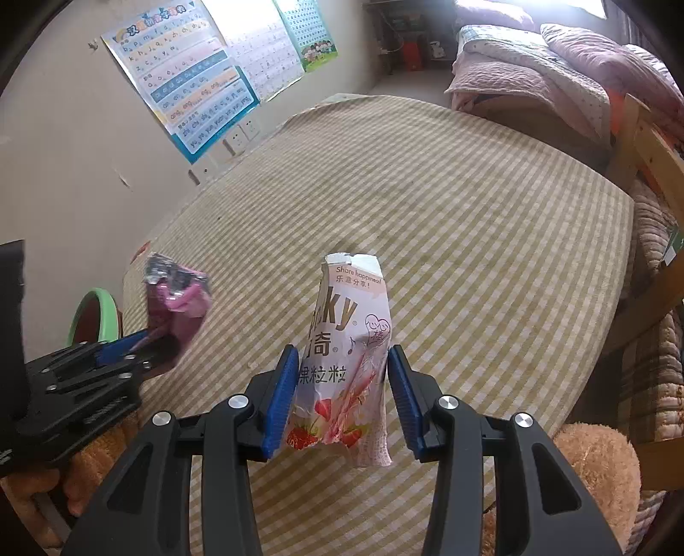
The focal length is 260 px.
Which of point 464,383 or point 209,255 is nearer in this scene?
point 464,383

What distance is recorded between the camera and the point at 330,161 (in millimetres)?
280

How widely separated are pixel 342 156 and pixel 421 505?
0.324m

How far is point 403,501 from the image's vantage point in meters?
0.105

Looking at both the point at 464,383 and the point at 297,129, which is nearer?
the point at 464,383

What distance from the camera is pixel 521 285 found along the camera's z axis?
0.479 ft

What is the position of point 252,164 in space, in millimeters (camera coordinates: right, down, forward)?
(-134, -184, 346)

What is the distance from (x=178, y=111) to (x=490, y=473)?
3.141 feet

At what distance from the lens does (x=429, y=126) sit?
0.271 m

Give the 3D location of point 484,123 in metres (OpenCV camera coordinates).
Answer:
(0.177, -0.206, 0.245)

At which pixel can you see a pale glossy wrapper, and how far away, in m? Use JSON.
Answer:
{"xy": [351, 342], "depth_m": 0.105}

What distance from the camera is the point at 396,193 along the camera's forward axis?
0.223 metres

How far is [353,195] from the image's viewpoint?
0.238 meters

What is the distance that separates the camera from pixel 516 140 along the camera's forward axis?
0.216 metres

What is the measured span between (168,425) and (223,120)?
948 mm

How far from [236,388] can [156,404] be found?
0.343 ft

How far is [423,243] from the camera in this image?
186 millimetres
